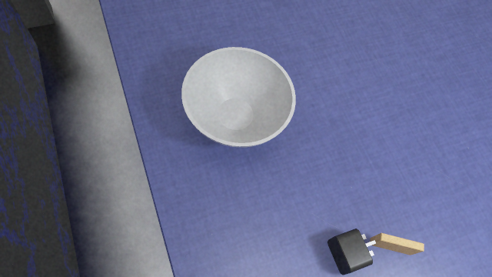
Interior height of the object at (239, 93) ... 57 millimeters
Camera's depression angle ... 65 degrees
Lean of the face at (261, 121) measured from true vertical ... 48 degrees
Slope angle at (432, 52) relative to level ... 0 degrees
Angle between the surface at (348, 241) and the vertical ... 90 degrees
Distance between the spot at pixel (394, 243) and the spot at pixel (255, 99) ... 270 millimeters
